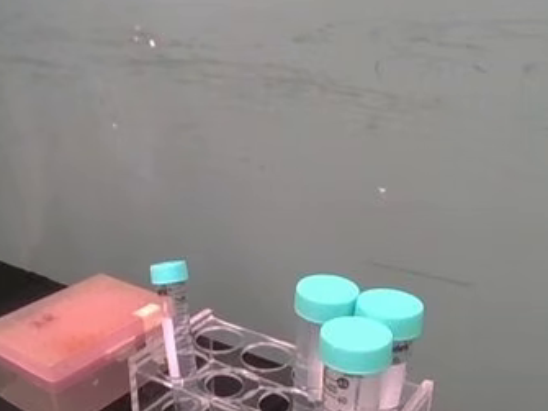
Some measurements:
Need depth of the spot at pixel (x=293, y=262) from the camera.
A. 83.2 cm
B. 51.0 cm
A
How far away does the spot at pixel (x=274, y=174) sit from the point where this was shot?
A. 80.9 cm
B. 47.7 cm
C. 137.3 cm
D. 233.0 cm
A
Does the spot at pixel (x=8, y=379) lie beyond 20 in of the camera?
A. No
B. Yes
A
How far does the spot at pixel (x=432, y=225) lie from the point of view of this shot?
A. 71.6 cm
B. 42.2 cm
A
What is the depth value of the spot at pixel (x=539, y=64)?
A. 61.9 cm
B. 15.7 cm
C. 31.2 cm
A
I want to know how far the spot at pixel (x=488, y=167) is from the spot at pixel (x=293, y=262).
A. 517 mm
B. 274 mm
B
